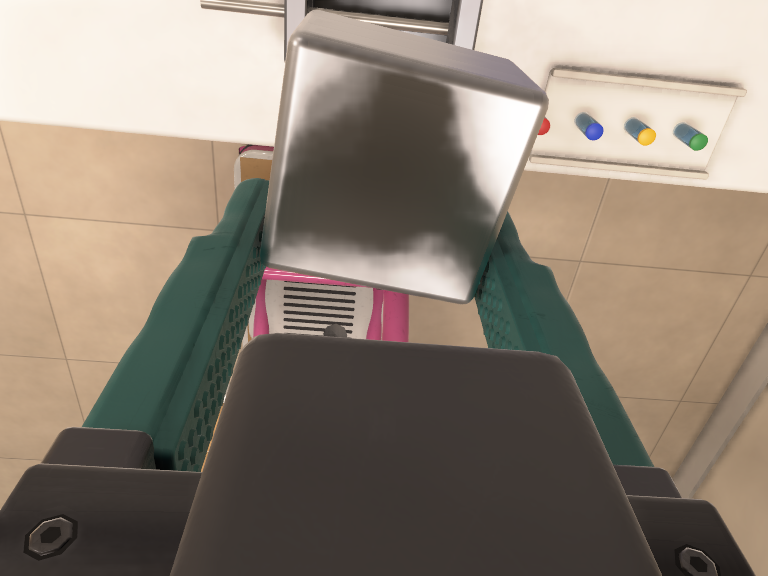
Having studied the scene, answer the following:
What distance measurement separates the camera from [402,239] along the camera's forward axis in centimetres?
12.9

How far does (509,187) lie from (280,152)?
0.051m

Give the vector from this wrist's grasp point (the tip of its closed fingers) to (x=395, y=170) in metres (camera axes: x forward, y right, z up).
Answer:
(-0.047, 0.006, 0.003)

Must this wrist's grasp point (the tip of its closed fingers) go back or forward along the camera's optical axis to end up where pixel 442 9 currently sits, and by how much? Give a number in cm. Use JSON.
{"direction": "forward", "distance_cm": 49.5}

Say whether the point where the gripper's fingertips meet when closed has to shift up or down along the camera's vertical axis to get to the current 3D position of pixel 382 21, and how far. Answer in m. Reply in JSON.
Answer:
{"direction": "up", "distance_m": 0.283}

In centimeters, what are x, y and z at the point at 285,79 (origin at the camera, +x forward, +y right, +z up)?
(11.0, -2.0, 4.2)

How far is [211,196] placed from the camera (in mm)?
1701

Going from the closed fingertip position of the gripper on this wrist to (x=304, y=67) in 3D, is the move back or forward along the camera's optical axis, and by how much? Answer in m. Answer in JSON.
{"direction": "back", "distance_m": 0.059}

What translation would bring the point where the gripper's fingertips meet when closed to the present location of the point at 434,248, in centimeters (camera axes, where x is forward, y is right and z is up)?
(-3.7, 1.6, -1.3)

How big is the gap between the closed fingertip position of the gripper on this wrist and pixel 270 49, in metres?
0.621

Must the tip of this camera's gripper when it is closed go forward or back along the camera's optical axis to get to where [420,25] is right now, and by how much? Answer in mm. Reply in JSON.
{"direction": "forward", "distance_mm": 465}

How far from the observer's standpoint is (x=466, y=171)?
4.73 inches

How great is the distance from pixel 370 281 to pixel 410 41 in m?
0.057

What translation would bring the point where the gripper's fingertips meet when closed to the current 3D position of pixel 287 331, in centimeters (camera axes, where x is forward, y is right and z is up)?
(148.9, -28.8, -15.4)

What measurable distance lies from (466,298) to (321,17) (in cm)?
7.4

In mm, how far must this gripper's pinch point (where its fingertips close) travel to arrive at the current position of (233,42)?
632

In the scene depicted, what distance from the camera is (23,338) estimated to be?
6.571 ft

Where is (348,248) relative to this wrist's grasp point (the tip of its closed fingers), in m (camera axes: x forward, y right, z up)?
(-0.037, -0.005, -0.013)

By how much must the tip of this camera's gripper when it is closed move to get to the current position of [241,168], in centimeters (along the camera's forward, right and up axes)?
(128.6, -37.4, 29.4)

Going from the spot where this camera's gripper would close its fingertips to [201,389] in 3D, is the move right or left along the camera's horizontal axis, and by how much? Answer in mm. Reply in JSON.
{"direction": "left", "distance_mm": 26}
